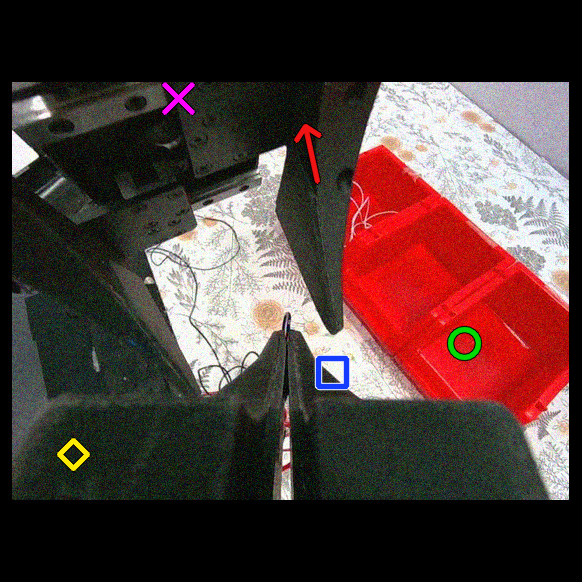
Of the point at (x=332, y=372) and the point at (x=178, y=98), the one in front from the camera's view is the point at (x=178, y=98).
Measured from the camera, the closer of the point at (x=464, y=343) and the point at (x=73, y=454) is the point at (x=73, y=454).
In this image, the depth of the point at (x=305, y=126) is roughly 0.11 m.
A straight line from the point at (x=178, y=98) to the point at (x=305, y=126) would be 0.04 m long.
